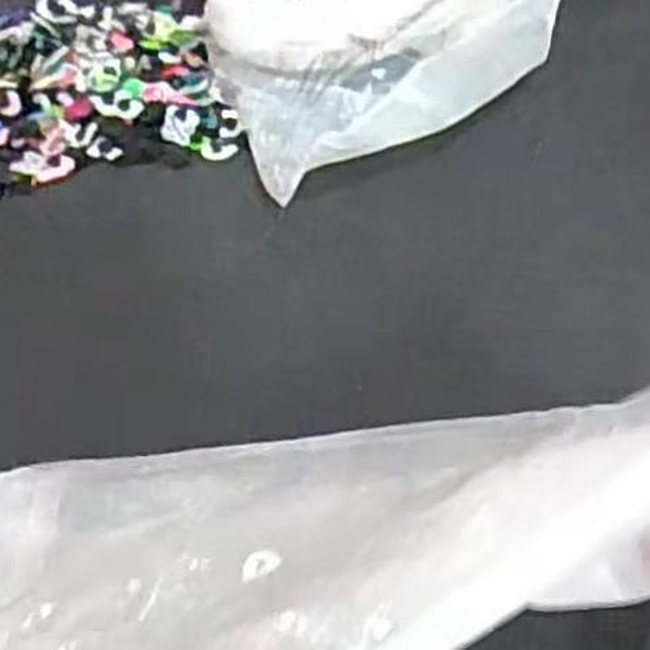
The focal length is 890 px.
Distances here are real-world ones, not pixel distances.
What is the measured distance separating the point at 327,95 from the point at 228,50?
0.185m

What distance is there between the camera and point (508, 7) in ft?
2.304

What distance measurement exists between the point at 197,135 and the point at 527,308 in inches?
13.77

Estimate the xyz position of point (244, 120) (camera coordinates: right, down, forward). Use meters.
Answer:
(-0.060, -0.159, 0.791)

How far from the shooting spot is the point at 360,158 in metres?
0.708

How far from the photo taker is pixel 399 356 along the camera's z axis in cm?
55.2

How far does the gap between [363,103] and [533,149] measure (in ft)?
0.468

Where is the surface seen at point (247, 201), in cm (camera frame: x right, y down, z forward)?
(-5.3, -8.5, 70.2)

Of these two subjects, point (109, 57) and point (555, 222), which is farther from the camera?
point (109, 57)

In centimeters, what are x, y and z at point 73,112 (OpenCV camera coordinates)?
(-19.9, -16.3, 80.7)

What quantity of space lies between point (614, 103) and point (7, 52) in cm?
53.4

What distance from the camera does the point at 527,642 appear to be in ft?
1.207

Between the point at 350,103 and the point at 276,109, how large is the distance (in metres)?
0.087

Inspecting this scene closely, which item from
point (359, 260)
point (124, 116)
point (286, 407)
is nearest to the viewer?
point (286, 407)

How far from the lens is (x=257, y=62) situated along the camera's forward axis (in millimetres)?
826

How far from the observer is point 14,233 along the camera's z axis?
0.698 m

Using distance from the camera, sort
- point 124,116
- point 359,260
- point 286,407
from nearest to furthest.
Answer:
1. point 286,407
2. point 359,260
3. point 124,116

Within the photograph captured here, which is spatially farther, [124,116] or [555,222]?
[124,116]

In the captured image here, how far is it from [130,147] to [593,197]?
371mm

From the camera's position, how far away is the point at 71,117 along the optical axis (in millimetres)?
804

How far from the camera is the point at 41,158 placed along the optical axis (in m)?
0.774

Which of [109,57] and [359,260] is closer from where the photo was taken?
[359,260]

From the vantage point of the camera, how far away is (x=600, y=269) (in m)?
0.590
